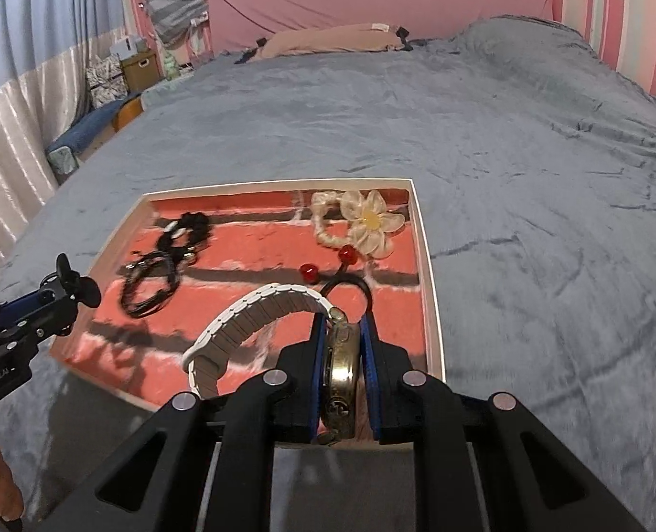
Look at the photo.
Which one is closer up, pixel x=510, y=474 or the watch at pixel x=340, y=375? pixel x=510, y=474
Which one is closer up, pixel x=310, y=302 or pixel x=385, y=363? pixel x=385, y=363
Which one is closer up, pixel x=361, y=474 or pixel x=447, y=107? pixel x=361, y=474
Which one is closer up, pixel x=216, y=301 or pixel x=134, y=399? pixel x=134, y=399
